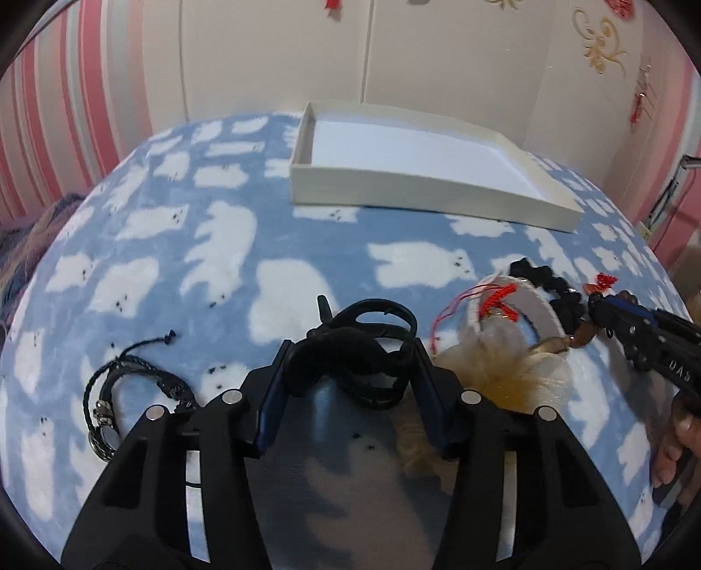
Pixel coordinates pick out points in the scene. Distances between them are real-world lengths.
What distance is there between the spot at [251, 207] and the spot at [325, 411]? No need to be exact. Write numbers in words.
one hundred sixty-two millimetres

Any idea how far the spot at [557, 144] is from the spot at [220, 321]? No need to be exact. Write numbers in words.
seven hundred eighty-four millimetres

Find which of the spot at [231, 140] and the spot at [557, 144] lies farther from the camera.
the spot at [557, 144]

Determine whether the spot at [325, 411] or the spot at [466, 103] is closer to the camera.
the spot at [325, 411]

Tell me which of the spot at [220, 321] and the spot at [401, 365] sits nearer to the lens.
the spot at [401, 365]

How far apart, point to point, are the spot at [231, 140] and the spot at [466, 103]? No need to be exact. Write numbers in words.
four hundred twenty-seven millimetres

